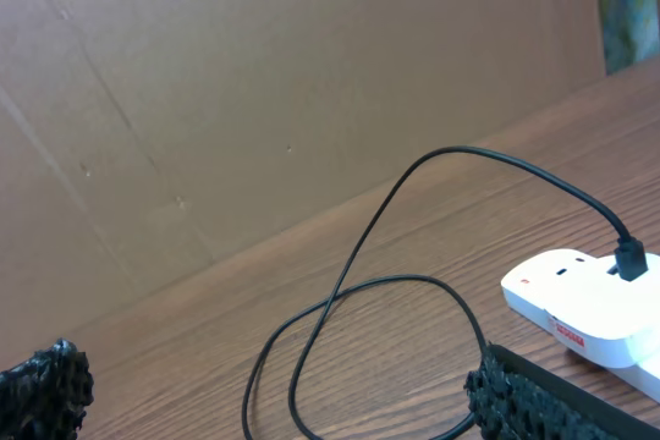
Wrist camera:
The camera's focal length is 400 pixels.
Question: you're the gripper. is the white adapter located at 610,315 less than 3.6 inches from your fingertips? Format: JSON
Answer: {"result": false}

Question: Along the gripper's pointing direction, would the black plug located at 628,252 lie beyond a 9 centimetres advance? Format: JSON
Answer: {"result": true}

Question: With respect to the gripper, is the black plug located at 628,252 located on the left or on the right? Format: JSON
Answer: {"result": "right"}

